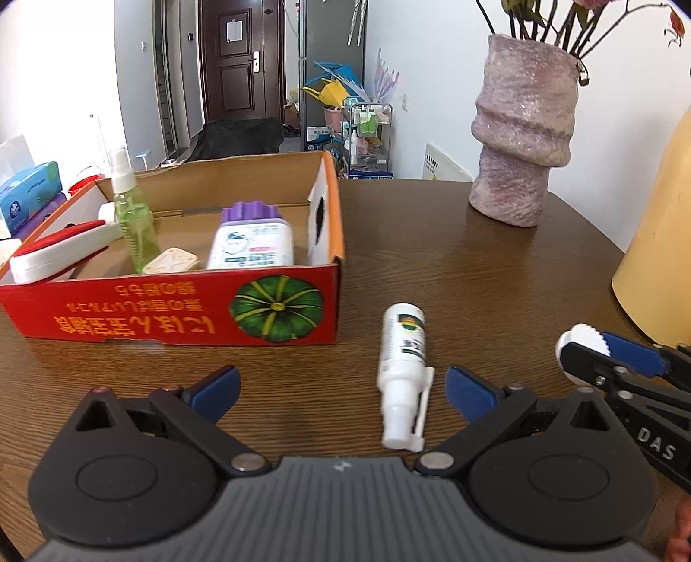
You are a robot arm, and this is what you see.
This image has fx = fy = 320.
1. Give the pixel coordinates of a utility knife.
I don't see any utility knife in this image.
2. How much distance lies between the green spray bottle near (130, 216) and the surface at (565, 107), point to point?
~464 mm
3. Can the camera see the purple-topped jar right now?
yes
